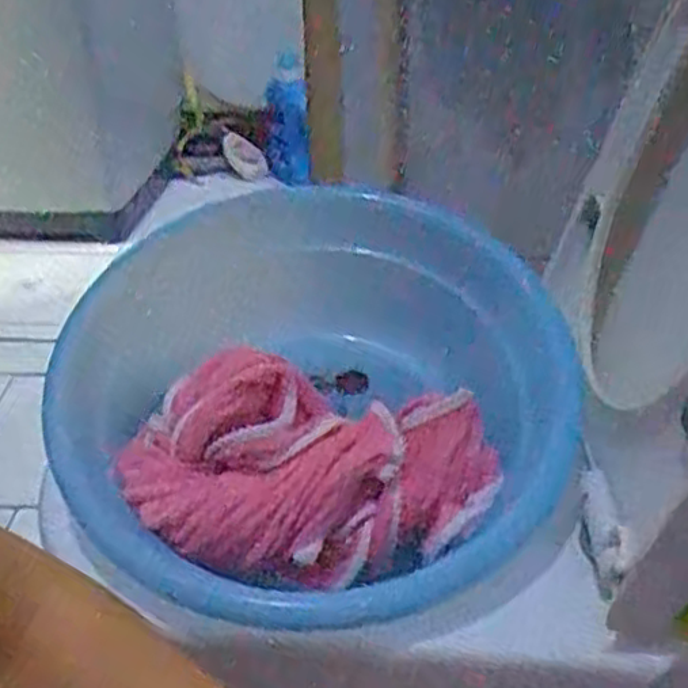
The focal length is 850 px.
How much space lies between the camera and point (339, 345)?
74.4 cm

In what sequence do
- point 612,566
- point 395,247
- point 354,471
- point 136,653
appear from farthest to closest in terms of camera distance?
point 395,247 > point 354,471 > point 612,566 > point 136,653

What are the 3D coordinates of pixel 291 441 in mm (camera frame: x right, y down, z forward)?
(-36, 67, 581)

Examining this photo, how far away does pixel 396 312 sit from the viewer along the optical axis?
69.2 cm

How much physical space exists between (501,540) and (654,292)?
0.182 metres

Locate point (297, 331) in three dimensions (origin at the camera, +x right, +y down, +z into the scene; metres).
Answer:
(-0.042, -0.011, 0.781)

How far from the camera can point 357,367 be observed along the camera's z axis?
29.05 inches

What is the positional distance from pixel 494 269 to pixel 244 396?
0.640ft

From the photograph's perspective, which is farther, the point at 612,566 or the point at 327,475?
the point at 327,475

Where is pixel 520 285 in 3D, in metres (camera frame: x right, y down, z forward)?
(0.122, -0.040, 0.593)

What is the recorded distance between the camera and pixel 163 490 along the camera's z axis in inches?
22.86

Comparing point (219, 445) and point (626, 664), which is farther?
point (219, 445)

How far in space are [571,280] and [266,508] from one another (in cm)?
25.1

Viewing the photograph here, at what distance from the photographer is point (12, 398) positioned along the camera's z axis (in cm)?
140.6

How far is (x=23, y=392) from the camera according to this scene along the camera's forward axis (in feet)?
4.622

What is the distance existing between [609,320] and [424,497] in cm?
16.7

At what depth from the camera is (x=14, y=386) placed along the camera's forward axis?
55.20 inches

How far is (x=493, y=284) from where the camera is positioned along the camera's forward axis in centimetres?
60.9

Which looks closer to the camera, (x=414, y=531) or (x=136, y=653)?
(x=136, y=653)

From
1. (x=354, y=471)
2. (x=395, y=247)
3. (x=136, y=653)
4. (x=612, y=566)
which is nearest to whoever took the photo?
(x=136, y=653)

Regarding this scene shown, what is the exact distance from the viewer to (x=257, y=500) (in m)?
0.570

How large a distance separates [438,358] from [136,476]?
0.251 metres

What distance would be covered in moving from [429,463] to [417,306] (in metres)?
0.143
